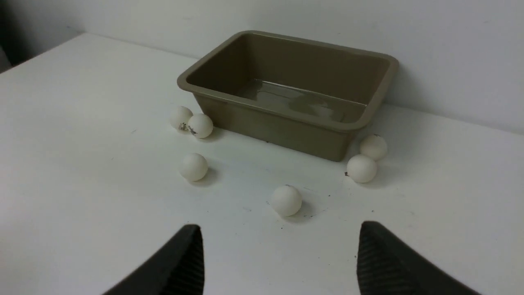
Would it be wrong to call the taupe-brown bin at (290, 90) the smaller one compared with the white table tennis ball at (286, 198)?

yes

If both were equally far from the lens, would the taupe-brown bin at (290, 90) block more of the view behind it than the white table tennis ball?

yes

